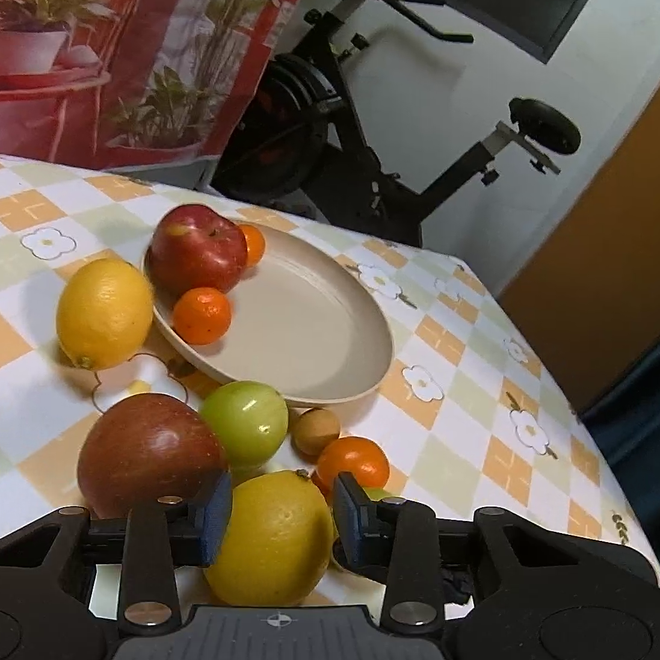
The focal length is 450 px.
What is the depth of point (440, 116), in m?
1.198
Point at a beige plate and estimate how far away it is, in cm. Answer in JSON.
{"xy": [307, 333], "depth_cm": 34.3}
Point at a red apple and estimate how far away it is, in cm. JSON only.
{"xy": [197, 249], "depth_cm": 27.0}
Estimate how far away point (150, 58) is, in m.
0.772
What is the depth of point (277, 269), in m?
0.378
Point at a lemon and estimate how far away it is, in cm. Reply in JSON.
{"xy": [103, 317], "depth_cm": 21.3}
